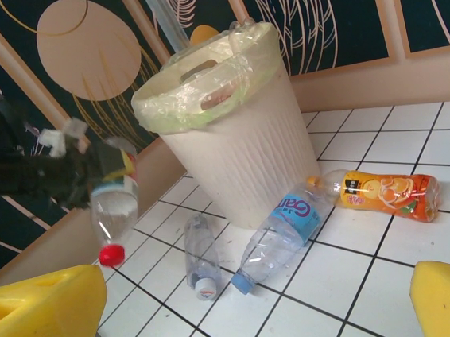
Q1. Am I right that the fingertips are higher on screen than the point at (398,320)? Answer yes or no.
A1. Yes

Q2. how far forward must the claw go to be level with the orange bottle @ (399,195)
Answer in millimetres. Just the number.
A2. 296

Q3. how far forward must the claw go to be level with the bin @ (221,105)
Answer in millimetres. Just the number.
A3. 352

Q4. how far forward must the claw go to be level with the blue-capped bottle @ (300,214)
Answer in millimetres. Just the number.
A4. 323

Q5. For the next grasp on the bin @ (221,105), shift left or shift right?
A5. left

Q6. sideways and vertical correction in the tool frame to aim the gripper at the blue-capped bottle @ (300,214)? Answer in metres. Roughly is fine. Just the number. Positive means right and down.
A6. 0.07, 0.21

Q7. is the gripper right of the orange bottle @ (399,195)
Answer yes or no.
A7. No

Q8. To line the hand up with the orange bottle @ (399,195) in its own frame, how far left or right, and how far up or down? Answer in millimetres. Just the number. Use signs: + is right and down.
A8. 201, 157

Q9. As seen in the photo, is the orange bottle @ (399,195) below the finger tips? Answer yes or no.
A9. No

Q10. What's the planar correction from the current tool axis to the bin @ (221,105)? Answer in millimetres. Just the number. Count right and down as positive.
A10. -43, 47

